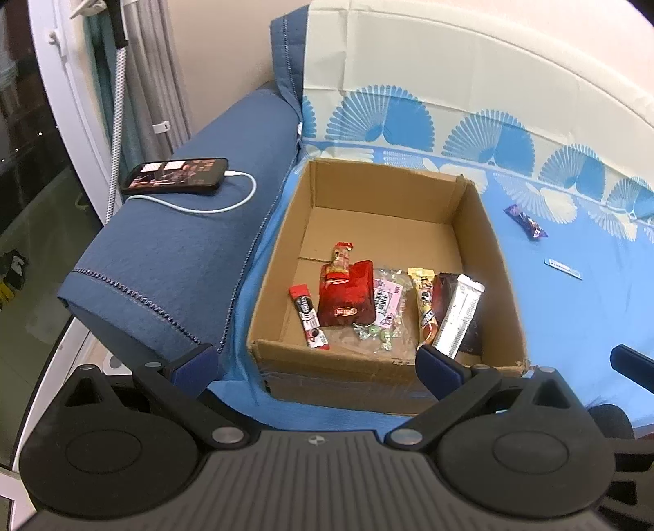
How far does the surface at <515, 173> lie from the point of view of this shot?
Around 66.9 centimetres.
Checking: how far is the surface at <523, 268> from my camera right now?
48.4 centimetres or so.
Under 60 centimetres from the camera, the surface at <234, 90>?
no
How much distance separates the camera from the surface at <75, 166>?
It's 75.2 centimetres away.
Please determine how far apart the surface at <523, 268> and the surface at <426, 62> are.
My estimate is 51.0 centimetres.
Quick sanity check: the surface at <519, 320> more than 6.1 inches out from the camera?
yes
